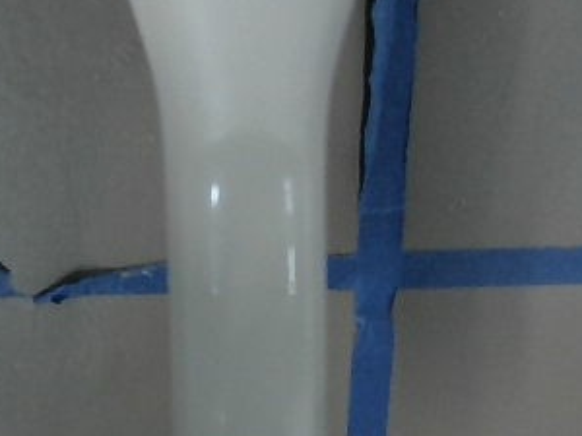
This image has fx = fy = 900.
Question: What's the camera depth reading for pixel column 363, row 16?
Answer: 18.3 cm.

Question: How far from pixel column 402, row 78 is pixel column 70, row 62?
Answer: 6.9 cm.

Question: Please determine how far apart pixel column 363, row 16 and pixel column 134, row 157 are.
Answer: 5.6 cm.

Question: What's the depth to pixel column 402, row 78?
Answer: 19.0 cm.

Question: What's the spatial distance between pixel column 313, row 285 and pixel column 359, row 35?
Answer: 7.2 cm.

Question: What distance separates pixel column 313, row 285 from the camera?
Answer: 13.1 cm.

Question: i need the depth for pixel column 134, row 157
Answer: 19.1 cm.

